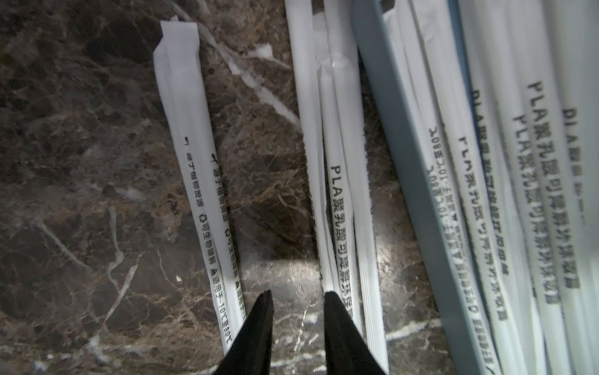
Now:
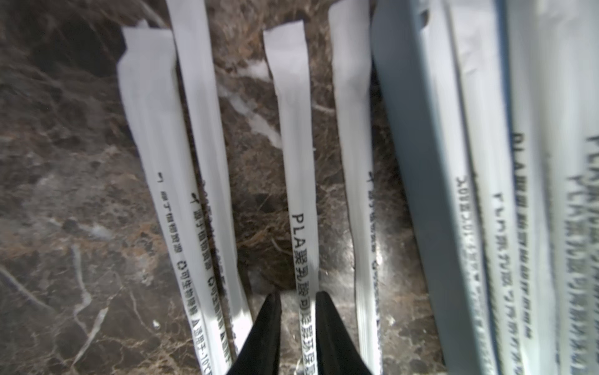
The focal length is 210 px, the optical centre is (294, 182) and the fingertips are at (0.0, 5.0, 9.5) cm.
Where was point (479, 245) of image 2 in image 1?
[454, 187]
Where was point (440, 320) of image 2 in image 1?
[428, 265]
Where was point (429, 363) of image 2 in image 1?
[424, 310]
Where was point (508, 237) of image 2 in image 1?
[475, 175]
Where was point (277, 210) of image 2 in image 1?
[282, 169]
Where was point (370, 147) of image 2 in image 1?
[361, 107]
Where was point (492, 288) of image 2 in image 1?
[468, 226]
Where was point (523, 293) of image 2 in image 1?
[496, 230]
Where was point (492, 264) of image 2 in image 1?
[465, 203]
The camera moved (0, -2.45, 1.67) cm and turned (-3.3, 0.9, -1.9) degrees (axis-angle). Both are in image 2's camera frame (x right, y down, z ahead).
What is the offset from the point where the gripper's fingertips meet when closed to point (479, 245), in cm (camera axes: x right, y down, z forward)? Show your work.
Match in image 1: (454, 187)
Lens distortion: small
Corrected for the turn = (454, 187) rotated by (3.3, -0.9, 1.9) degrees = (449, 180)
Parallax in y = 180 - 245 = -65 px
Pixels from centre = 180 - 182 = -2 px
Depth = (focal length * move down - pixels from centre * move ahead) / parallax = (210 * (-2.45) - (-2) * 1.67) / (-65) = (-514.5 - (-3.34)) / (-65) = -511.16 / (-65) = 7.9 cm
Right of the camera ~ 7.0 cm
Down from the camera ~ 2.2 cm
From the fingertips = (right, down, depth) - fingertips = (7.0, 2.2, 7.9) - (0.0, 5.0, 9.5) = (7.0, -2.8, -1.6) cm
Between the fingers? no
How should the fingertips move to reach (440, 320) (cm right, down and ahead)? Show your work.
Match in image 1: (428, 265)
Lens distortion: small
Corrected for the turn = (428, 265) rotated by (3.3, -0.9, 1.9) degrees = (418, 255)
Parallax in y = 255 - 320 = -65 px
Pixels from centre = 255 - 182 = 73 px
Depth = (focal length * move down - pixels from centre * move ahead) / parallax = (210 * (-2.45) - 73 * 1.67) / (-65) = (-514.5 - 121.91) / (-65) = -636.41 / (-65) = 9.8 cm
Right of the camera ~ 6.8 cm
Down from the camera ~ 6.0 cm
From the fingertips = (right, down, depth) - fingertips = (6.8, 6.0, 9.8) - (0.0, 5.0, 9.5) = (6.8, 1.0, 0.3) cm
Between the fingers? no
